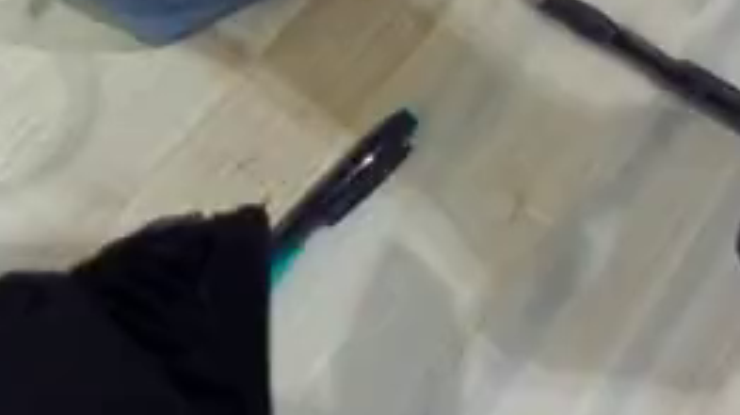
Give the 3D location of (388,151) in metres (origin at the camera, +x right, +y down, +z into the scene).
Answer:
(0.007, -0.022, 0.401)

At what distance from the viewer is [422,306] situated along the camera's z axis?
1.329 feet

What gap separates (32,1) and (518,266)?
0.709 feet

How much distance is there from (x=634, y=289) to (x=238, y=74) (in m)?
0.188

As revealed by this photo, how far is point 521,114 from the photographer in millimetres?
435

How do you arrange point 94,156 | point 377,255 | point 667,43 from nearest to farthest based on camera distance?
point 94,156 < point 377,255 < point 667,43

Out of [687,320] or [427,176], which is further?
[687,320]

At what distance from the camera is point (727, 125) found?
47.4 cm

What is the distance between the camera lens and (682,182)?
461mm

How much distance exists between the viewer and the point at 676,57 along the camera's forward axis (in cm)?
47.0

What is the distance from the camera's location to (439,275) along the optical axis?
0.410 metres

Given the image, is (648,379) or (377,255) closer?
(377,255)

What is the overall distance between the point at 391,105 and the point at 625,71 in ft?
0.373

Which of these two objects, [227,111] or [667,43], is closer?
[227,111]

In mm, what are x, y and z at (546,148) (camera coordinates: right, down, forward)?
(73, -25, 437)

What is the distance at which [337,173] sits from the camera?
0.394 meters

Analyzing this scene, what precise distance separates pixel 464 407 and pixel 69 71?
19.7cm

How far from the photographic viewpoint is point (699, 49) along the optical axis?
476 mm

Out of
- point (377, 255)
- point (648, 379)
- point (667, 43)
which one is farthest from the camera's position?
point (667, 43)

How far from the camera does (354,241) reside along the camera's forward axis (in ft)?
1.306

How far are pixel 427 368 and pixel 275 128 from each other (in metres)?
0.109

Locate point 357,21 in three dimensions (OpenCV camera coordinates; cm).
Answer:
(-0.5, -7.5, 41.3)

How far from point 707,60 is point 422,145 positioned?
0.150 meters
